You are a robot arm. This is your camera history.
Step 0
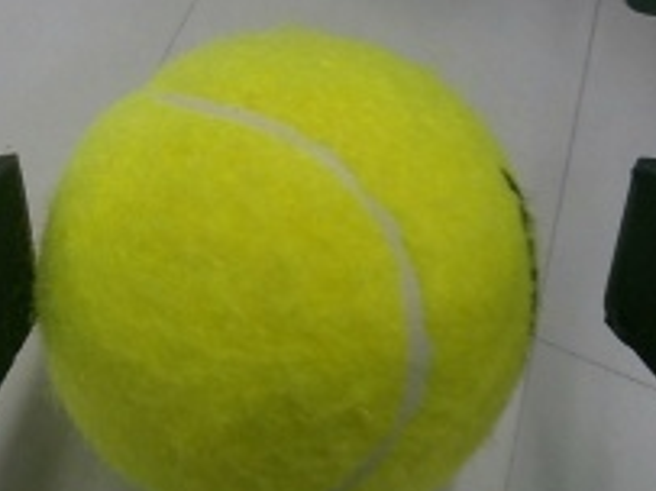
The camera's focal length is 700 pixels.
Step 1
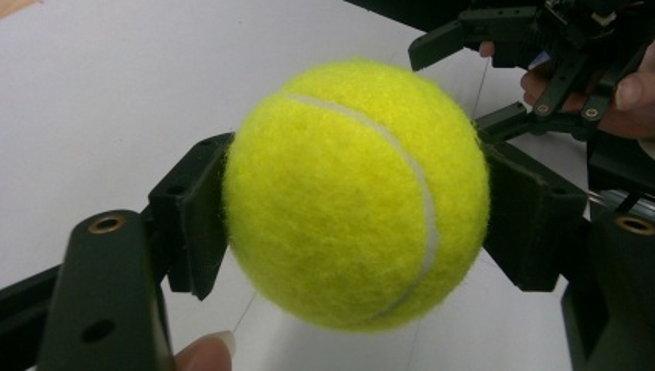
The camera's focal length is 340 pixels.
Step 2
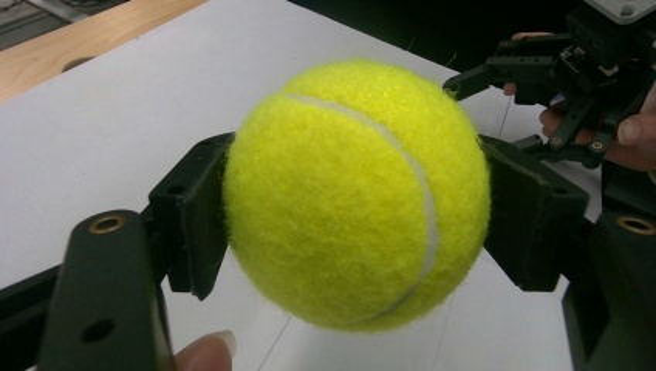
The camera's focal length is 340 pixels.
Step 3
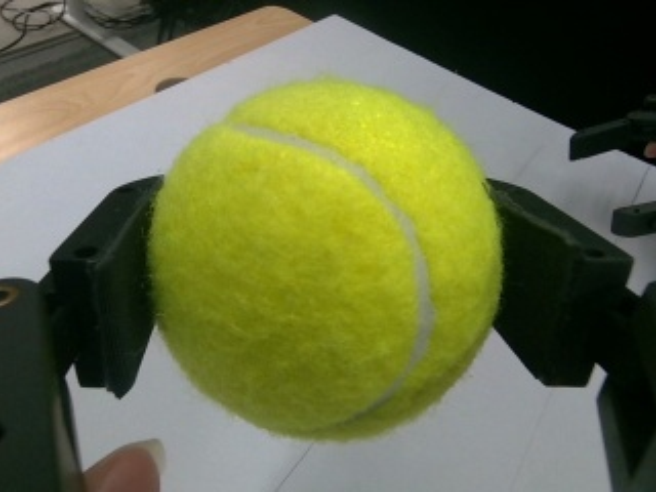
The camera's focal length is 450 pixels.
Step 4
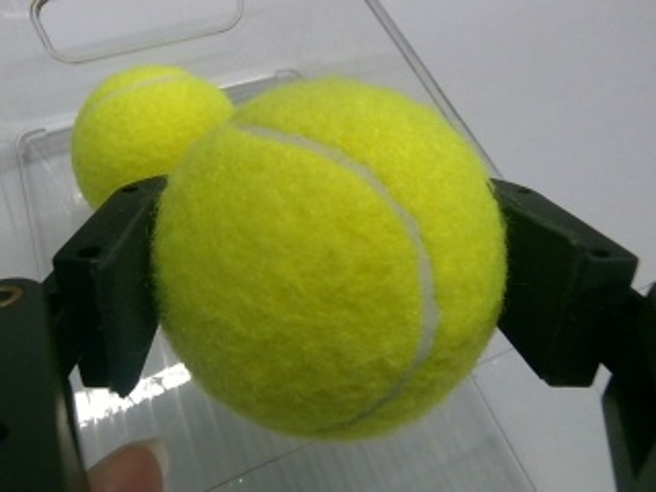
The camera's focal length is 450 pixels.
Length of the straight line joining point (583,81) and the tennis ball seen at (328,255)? Around 27.9 cm.
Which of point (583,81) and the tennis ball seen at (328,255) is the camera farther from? Point (583,81) is farther.
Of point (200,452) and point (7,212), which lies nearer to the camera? Point (200,452) is closer.
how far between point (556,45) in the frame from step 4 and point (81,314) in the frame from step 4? Approximately 31.4 cm.
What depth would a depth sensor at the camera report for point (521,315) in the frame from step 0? Close to 8.3 cm.
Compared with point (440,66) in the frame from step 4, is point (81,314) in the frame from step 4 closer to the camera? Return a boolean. True
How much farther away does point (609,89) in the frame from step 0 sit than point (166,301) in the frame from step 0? Point (609,89) in the frame from step 0 sits 11.5 cm further back.
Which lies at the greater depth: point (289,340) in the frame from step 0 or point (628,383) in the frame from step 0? It's point (628,383) in the frame from step 0.
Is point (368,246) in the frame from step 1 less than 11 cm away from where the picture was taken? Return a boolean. True
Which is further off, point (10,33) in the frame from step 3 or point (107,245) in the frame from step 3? Point (10,33) in the frame from step 3, by depth.
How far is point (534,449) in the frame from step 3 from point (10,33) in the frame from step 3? It's about 217.5 cm.
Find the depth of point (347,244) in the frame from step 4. Roughly 6.5 cm from the viewpoint.
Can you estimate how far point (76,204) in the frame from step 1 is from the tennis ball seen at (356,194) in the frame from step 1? I get 20.5 cm.
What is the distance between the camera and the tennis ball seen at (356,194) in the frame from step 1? Close to 6.5 cm.
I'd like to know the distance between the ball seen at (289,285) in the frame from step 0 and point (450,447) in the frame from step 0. Somewhere around 2.7 cm.
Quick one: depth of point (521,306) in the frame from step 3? About 9.5 cm.
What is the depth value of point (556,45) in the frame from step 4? The depth is 28.8 cm.
